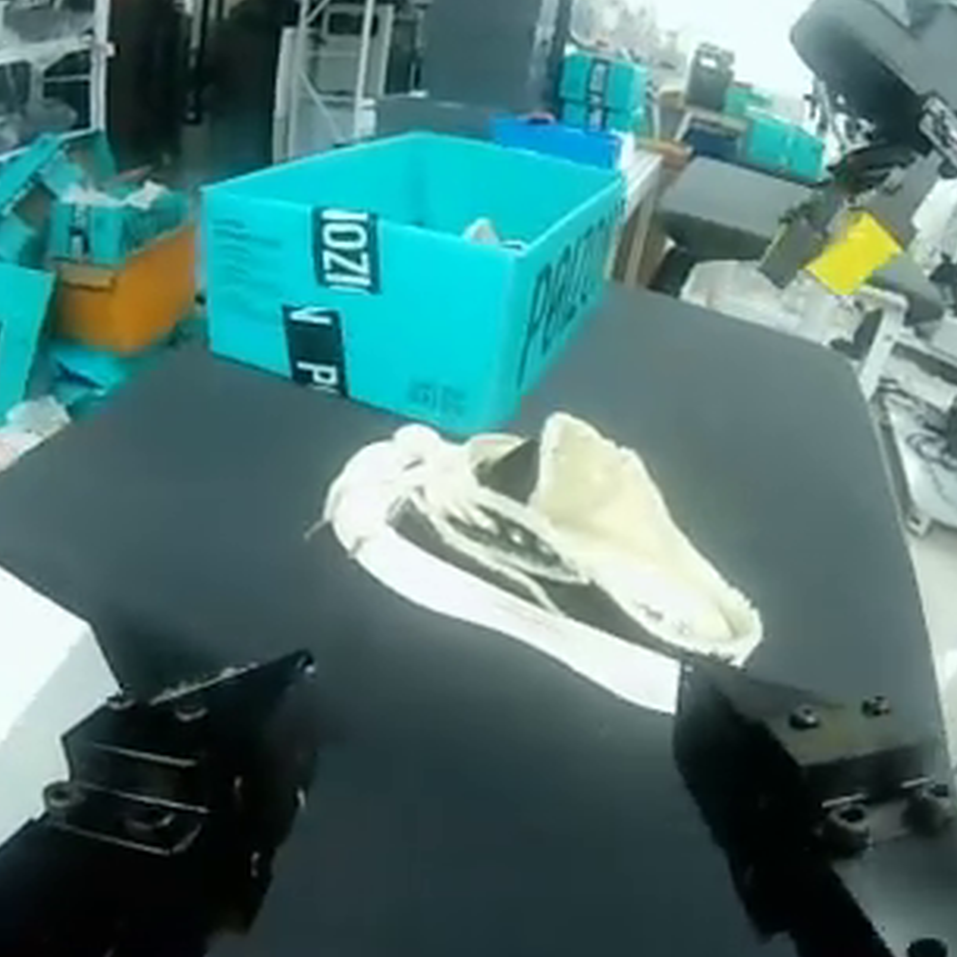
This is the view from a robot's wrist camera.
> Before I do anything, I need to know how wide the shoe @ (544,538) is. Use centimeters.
Around 12.2 centimeters
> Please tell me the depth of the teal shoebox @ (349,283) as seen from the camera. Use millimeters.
Around 490 millimeters
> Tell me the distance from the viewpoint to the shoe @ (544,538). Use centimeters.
Around 29.8 centimeters
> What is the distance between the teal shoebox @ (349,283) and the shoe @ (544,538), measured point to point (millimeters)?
Around 281 millimeters
